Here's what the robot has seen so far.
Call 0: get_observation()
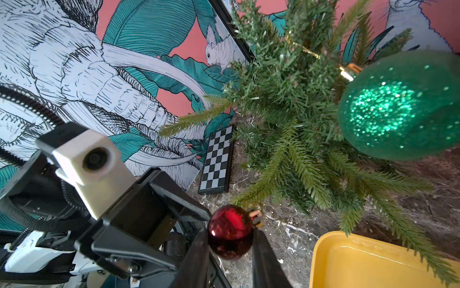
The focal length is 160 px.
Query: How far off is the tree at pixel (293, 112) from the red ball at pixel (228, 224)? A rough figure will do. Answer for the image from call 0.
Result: 172 mm
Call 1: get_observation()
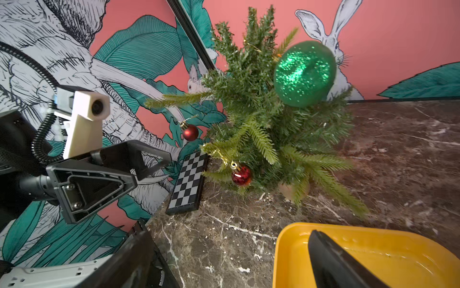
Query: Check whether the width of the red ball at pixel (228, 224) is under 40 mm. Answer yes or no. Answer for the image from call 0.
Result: Yes
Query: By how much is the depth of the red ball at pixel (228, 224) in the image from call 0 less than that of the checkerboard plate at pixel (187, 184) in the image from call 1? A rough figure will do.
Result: 569 mm
